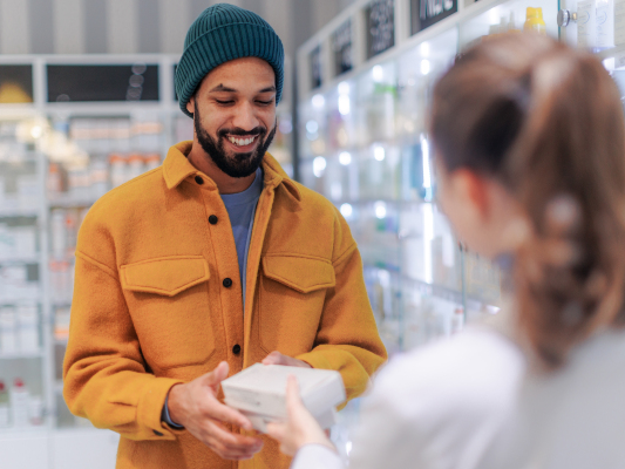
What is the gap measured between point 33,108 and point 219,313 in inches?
137

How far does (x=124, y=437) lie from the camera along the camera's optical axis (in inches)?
56.3

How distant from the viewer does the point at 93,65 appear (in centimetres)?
419

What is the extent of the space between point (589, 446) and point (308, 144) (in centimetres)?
439

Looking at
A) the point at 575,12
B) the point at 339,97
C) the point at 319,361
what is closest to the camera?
the point at 319,361

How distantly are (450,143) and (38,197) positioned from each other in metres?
4.26

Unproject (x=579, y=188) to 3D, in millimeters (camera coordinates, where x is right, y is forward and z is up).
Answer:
(285, 591, 49)

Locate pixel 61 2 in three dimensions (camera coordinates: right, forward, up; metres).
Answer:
(-2.10, 4.68, 1.94)

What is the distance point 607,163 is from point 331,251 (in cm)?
102

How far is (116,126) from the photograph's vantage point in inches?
173

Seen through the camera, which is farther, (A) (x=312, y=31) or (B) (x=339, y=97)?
(A) (x=312, y=31)

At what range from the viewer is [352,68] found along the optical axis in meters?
3.79

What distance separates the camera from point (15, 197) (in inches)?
168

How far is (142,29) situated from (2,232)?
2052 millimetres

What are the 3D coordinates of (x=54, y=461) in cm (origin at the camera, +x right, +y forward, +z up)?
(-184, 399, -162)

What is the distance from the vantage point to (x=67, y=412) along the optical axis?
4.36m

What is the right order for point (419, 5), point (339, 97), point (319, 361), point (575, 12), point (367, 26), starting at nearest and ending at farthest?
point (319, 361) → point (575, 12) → point (419, 5) → point (367, 26) → point (339, 97)

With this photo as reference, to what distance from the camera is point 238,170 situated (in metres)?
1.50

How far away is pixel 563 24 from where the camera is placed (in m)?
1.79

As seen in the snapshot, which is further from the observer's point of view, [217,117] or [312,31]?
[312,31]

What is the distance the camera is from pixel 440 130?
0.66 meters

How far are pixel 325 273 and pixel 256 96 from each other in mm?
515

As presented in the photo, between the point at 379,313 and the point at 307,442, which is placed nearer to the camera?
the point at 307,442
